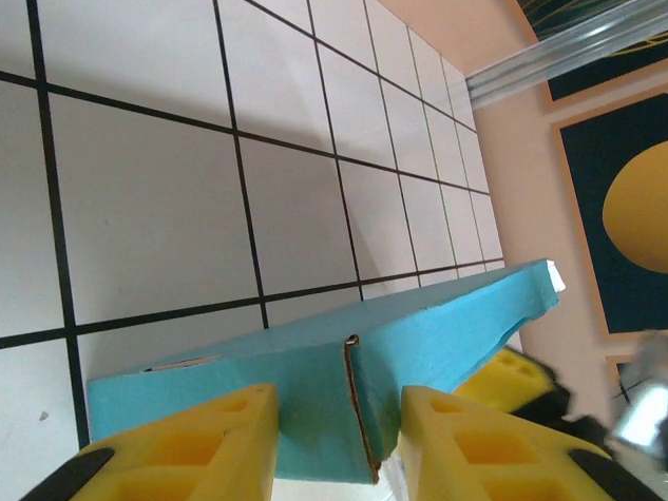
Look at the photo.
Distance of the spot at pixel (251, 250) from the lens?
The depth is 23.9 centimeters.
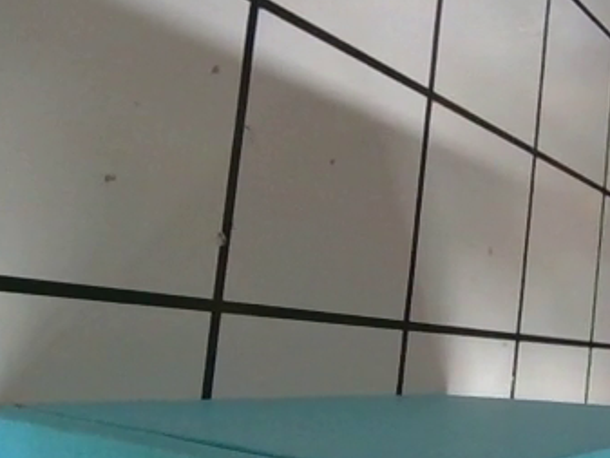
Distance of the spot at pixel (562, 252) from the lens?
The depth is 40.6 centimeters.
